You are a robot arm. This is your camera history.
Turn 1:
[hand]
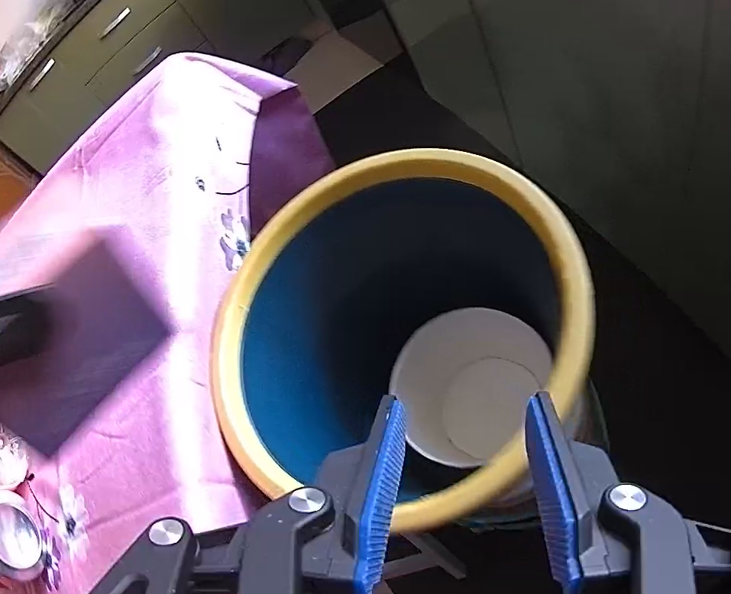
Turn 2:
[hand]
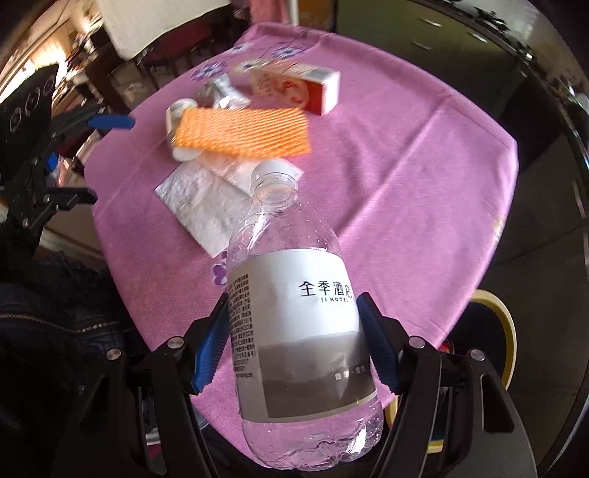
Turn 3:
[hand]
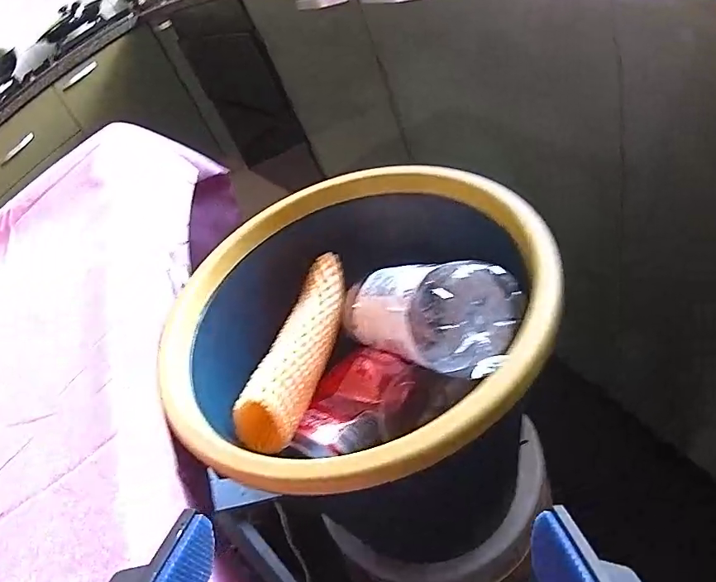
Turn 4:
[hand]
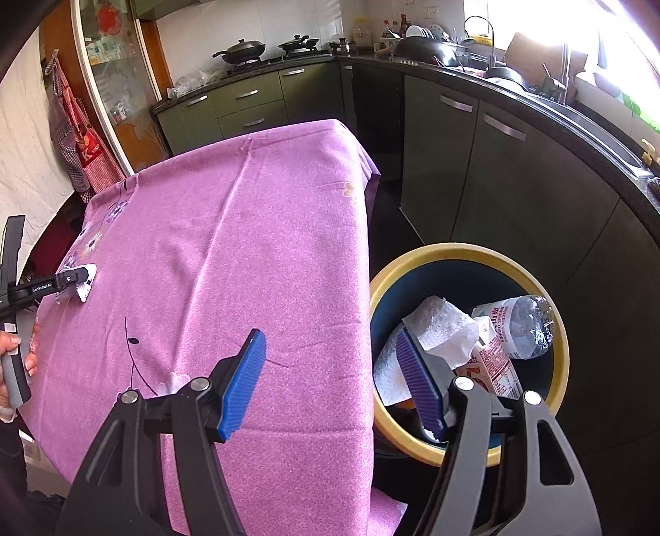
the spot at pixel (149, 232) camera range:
28.5 cm.
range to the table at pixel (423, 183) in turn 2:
21.8 cm.
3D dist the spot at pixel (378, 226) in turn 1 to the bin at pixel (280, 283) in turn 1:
8.4 cm.
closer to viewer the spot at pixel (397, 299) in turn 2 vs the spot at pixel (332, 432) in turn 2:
The spot at pixel (332, 432) in turn 2.
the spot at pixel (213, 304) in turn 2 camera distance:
19.2 cm.
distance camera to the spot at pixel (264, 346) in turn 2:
8.1 cm.
